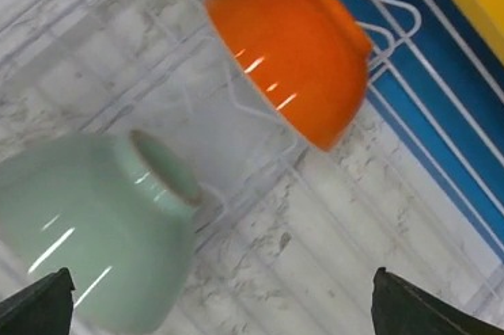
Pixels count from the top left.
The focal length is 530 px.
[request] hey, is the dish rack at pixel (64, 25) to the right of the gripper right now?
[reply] No.
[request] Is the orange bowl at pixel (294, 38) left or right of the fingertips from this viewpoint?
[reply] right
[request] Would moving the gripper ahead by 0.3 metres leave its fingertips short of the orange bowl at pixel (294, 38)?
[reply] No.
